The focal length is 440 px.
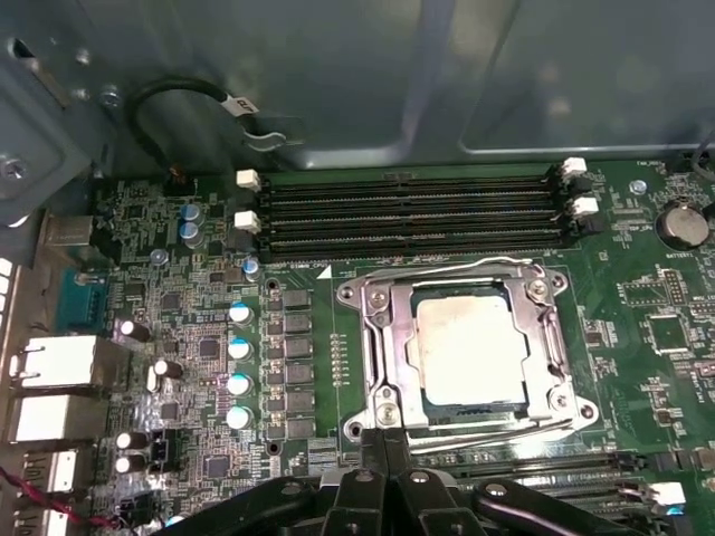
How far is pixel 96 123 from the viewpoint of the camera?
0.520ft

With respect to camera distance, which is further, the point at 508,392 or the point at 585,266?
the point at 585,266

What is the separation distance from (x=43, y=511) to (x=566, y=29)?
0.24 metres

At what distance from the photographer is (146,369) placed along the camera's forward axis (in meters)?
0.18

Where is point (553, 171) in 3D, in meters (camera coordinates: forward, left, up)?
(0.205, -0.092, 0.048)

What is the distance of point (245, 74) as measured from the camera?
161 mm

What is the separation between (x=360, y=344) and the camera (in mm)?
186

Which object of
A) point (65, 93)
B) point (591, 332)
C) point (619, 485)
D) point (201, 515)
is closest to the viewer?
point (201, 515)

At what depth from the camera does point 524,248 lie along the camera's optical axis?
0.20 meters

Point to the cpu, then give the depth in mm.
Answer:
(470, 347), 180 mm

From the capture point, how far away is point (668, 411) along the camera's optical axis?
0.18m

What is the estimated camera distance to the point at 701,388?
0.610 ft

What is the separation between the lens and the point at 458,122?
192 mm

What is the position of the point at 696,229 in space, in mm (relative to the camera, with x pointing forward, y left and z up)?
(205, -159, 21)

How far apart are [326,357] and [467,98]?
0.12 metres

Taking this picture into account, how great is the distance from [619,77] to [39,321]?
24.0 cm

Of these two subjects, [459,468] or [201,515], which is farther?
[459,468]

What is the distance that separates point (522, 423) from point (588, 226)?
8.8cm
